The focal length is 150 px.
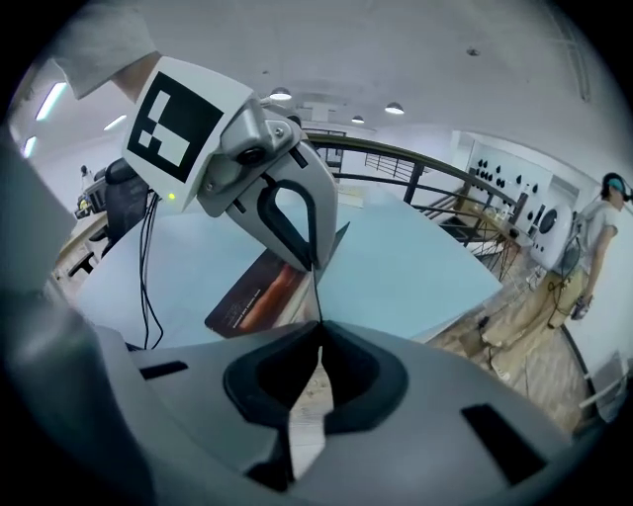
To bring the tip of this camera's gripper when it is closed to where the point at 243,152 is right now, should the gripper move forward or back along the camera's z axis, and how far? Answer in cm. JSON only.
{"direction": "back", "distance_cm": 3.5}

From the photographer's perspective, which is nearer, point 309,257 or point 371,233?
point 309,257

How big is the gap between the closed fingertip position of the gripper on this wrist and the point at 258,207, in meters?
0.10

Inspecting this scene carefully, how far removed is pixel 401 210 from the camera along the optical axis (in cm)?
56.6

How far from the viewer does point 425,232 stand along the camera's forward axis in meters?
0.43

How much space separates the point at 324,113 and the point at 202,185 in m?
7.34

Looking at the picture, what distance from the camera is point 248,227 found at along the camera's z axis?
0.385ft

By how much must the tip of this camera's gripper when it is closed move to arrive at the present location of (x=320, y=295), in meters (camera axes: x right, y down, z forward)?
(0.007, 0.019, 0.116)

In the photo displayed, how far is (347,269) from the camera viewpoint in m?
0.27

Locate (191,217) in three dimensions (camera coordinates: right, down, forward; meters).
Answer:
(-0.415, -0.101, 0.382)

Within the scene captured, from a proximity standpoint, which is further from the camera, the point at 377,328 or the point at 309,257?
the point at 377,328

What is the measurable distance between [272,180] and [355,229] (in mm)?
320

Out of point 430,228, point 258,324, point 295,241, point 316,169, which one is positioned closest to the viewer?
point 316,169

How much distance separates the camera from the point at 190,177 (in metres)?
0.07

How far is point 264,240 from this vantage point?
0.408 feet

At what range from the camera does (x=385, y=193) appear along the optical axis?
766mm

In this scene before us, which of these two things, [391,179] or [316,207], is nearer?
[316,207]

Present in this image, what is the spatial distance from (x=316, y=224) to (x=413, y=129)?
6.53 metres

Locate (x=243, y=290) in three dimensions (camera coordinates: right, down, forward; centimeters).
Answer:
(-12.1, 6.4, 21.4)

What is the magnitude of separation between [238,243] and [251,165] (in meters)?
0.26

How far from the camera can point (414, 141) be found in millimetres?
4075

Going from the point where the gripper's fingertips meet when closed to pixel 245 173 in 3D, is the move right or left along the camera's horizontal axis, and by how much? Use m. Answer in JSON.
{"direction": "left", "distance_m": 0.046}

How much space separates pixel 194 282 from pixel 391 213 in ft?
1.98

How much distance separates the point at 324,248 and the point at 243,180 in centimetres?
8.3

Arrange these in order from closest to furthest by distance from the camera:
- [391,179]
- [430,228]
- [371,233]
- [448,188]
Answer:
[371,233]
[430,228]
[391,179]
[448,188]

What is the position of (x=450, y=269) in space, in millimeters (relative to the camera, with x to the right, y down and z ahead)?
(319, 50, 298)

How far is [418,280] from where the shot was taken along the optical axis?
0.26 meters
